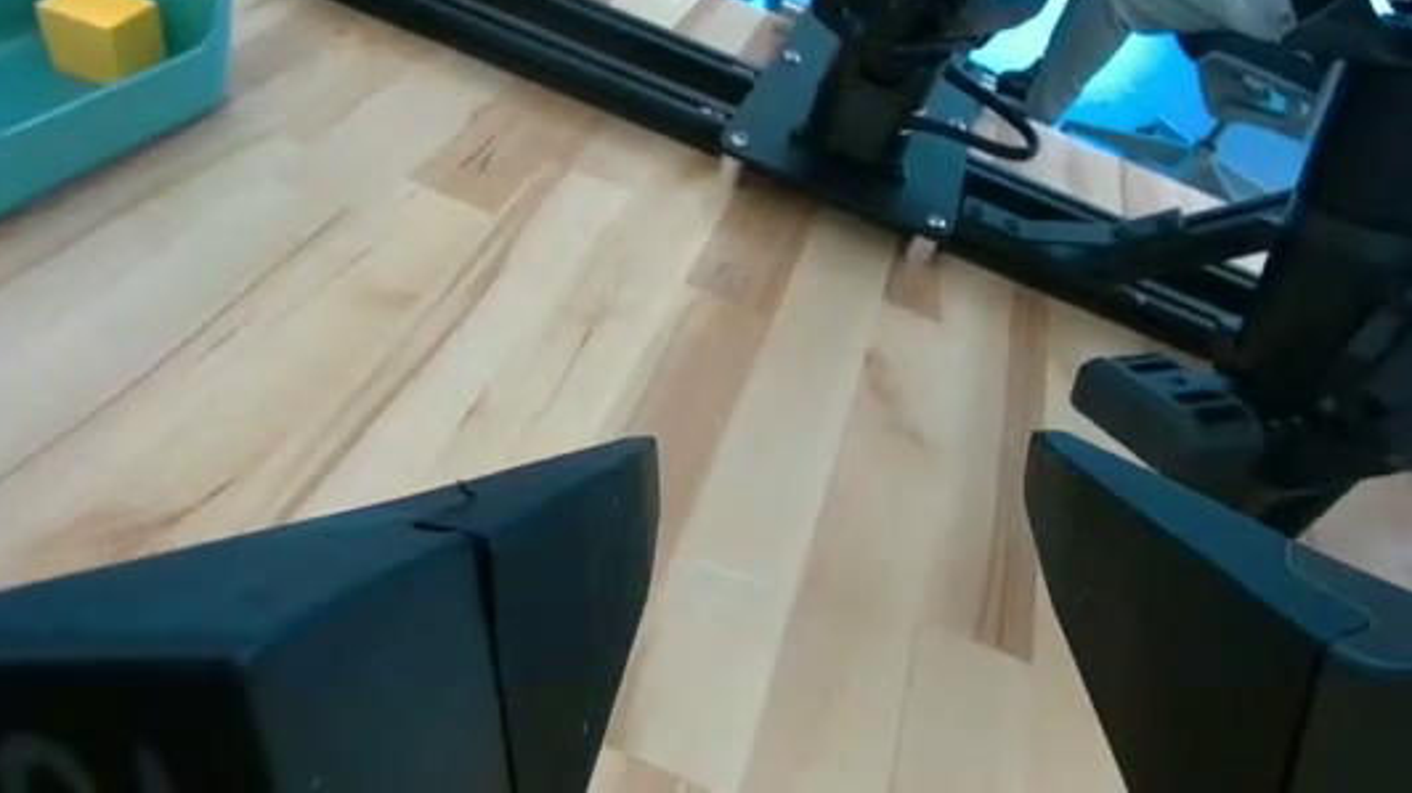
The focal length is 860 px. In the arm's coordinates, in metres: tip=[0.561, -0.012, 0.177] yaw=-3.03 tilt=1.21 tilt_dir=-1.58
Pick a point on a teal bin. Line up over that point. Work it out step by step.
Teal bin: pixel (65, 149)
Going straight down, the gripper lands: below the image
Gap right in the image: about -0.233 m
Gap up in the image: about 0.204 m
Image right, in the arm's axes = (cos(yaw), sin(yaw)) = (cos(-3.03), sin(-3.03)) = (-0.994, -0.111)
Image up, in the arm's axes = (-sin(yaw), cos(yaw)) = (0.111, -0.994)
Move = gap right * image right + gap up * image up = -0.233 * (-0.994, -0.111) + 0.204 * (0.111, -0.994) = (0.254, -0.177) m
Target = tip + move = (0.561, -0.012) + (0.254, -0.177) = (0.815, -0.189) m
Length of the move = sqrt(0.254^2 + (-0.177)^2) = 0.310 m
Lined up before moving (within 0.02 m)? 0.310 >= 0.02, so no
